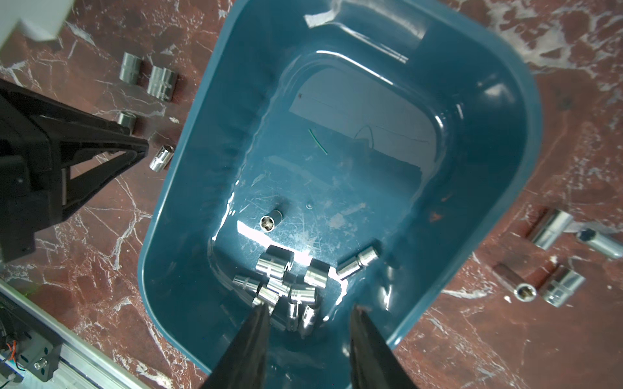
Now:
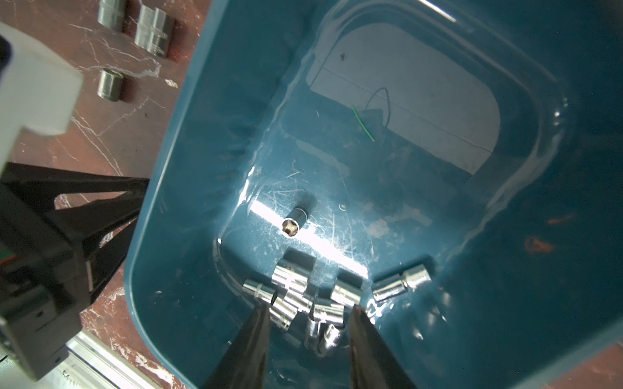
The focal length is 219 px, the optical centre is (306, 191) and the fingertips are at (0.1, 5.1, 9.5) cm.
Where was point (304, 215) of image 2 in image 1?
[280, 215]
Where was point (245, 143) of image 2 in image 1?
[232, 161]
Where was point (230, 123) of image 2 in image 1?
[220, 146]
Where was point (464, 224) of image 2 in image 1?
[399, 211]
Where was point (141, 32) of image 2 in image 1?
[152, 84]
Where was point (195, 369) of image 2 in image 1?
[200, 349]
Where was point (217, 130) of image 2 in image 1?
[211, 151]
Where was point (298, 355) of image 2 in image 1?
[284, 339]
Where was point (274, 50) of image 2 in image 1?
[251, 92]
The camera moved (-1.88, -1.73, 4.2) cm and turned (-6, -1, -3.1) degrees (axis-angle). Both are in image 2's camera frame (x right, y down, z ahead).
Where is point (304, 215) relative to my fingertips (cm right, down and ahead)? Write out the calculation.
Same point in image 1: (280, 215)
Lens distortion: small
With the camera's turn undone = (280, 215) rotated by (6, 1, 3.1) degrees = (283, 191)
Disparity in y = 191 - 215 = -24 px
Pixels from centre = 191 - 191 = 0 px
Depth = (focal length × move down - pixels from centre × move ahead) / disparity = (219 × (-1.73) - 0 × 4.2) / (-24) = (-378.87 - 0) / (-24) = -378.87 / (-24) = 15.8 cm
Right of the camera = (x - centre x) × depth / focal length = (304 - 306) × 15.8 / 219 = -0.1 cm
Down from the camera = (y - centre y) × depth / focal length = (215 - 191) × 15.8 / 219 = 1.7 cm
From the fingertips = (right, down, depth) - fingertips = (-0.1, 1.7, 15.8) - (0.1, 5.1, 9.5) = (-0.2, -3.4, 6.3) cm
Between the fingers? no
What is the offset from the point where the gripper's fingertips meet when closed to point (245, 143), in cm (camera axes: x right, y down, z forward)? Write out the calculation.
Same point in image 1: (232, 161)
Lens distortion: small
With the camera's turn undone = (232, 161) rotated by (6, 1, 3.1) degrees = (237, 134)
Disparity in y = 134 - 143 = -9 px, too small to triangulate
Depth by eye ≈ 14.0 cm
Right of the camera ≈ -3.9 cm
Down from the camera ≈ -2.9 cm
From the fingertips = (right, down, depth) - fingertips = (-3.9, -2.9, 14.0) - (0.1, 5.1, 9.5) = (-4.0, -8.0, 4.5) cm
Between the fingers? no
